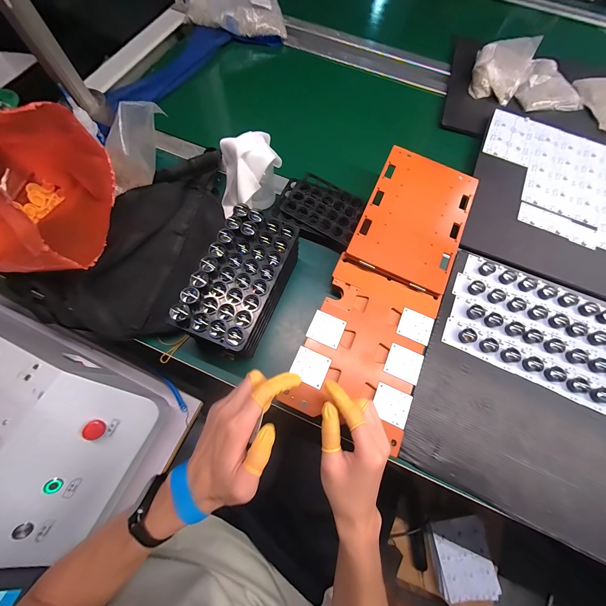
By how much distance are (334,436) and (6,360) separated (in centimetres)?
49.7

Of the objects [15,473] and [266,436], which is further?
[15,473]

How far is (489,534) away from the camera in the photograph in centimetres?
72.2

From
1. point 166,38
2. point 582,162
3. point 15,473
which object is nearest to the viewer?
point 15,473

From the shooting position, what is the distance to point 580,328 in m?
0.40

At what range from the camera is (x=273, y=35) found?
64.5 cm

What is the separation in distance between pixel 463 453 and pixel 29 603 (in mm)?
526

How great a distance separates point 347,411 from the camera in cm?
27.7

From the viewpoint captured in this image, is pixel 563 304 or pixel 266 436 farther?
pixel 563 304

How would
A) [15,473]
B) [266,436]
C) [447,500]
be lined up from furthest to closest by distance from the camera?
[447,500], [15,473], [266,436]

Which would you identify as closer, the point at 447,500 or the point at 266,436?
the point at 266,436

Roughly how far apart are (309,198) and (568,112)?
2.142ft

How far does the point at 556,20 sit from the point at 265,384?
151.6cm

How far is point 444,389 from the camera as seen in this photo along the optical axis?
0.38 m

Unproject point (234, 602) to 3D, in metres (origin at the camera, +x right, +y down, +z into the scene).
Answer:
(-0.092, 0.402, 0.344)

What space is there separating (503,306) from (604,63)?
4.672 ft

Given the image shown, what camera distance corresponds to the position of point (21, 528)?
1.192 feet

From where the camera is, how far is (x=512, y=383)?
0.39 m

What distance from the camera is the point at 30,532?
1.213 ft

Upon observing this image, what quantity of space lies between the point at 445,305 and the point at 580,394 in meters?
0.22

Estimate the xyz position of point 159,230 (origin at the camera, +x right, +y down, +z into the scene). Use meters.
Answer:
(-0.239, -0.120, 0.426)

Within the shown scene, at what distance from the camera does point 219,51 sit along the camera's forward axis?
2.170 ft

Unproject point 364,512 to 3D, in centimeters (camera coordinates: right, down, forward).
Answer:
(6.5, 22.2, 27.2)
